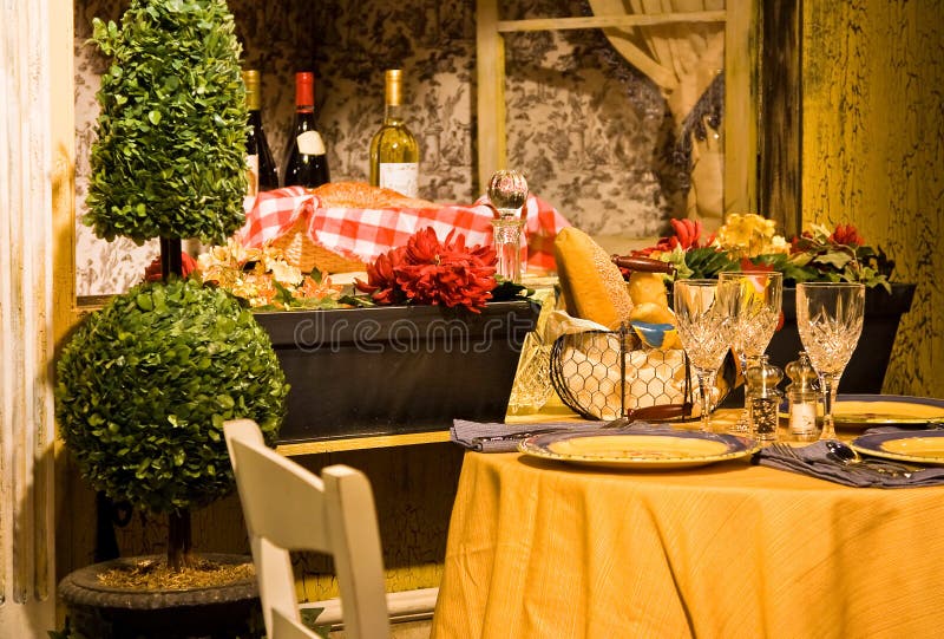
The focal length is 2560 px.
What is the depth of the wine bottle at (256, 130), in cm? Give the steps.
Opposite edges: (245, 69), (267, 190)
Physical size ≈ 24.4 cm
Size in pixels = sqrt((267 - 245)^2 + (190 - 69)^2) = 123 px
Depth = focal length * physical size / size in pixels = 2560 * 24.4 / 123 = 507.8 cm
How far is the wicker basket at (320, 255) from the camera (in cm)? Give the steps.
Opposite edges: (296, 221), (363, 271)
Physical size ≈ 14.4 cm
Size in pixels = sqrt((363 - 296)^2 + (271 - 221)^2) = 84 px
Depth = focal length * physical size / size in pixels = 2560 * 14.4 / 84 = 438.9 cm
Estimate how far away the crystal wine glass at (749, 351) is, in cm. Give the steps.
Opposite edges: (750, 271), (750, 433)
Physical size ≈ 20.5 cm
Size in pixels = 433 - 271 = 162 px
Depth = focal length * physical size / size in pixels = 2560 * 20.5 / 162 = 324.0 cm
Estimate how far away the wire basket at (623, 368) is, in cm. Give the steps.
Opposite edges: (549, 376), (691, 371)
Physical size ≈ 18.6 cm
Size in pixels = sqrt((691 - 549)^2 + (376 - 371)^2) = 142 px
Depth = focal length * physical size / size in pixels = 2560 * 18.6 / 142 = 335.3 cm
